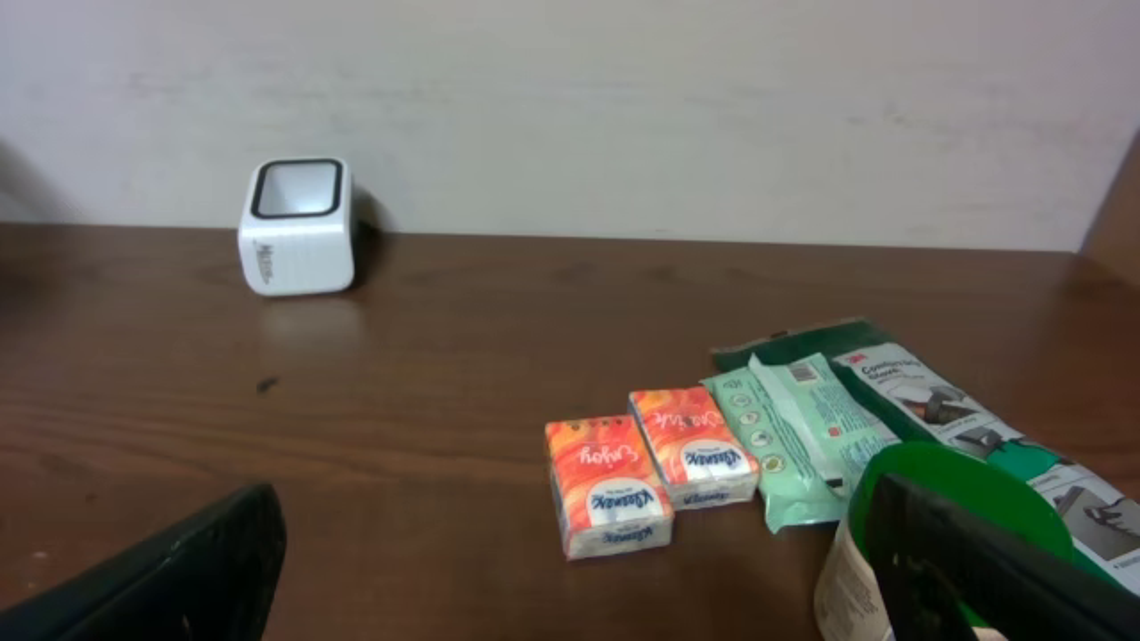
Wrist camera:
If the pale green pack @ (813, 437) stays put and the orange pack @ (611, 499) is nudged so they touch, which way is the orange pack @ (611, 499) nudged, left or right, as the camera sees it?
=> right
Filling the blank in 'the orange pack @ (611, 499) is to the ___ of the pale green pack @ (813, 437)', which word makes it true, right or left?
=> left
